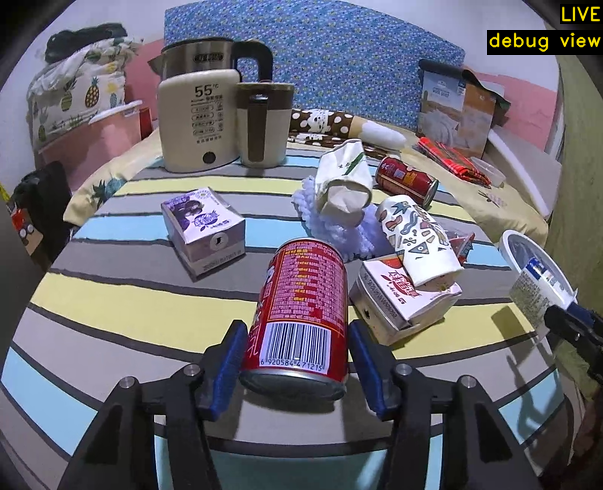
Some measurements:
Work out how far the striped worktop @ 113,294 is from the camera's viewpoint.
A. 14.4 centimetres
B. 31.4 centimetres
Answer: A
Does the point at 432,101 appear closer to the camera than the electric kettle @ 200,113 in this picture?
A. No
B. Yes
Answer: A
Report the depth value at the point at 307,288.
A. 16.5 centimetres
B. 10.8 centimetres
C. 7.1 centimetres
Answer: B
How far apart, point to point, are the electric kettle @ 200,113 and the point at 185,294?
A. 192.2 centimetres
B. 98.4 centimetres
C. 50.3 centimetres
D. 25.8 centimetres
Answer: D
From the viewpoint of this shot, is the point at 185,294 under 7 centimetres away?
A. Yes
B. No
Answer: B
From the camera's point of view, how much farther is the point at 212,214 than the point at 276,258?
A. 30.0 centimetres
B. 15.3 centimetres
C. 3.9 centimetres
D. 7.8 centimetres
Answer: C
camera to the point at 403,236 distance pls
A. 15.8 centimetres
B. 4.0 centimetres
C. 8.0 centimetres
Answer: A
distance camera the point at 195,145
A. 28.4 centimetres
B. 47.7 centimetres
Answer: A
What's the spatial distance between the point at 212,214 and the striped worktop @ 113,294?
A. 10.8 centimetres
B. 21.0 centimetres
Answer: A
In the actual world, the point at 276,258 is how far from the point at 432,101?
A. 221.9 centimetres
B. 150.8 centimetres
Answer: B
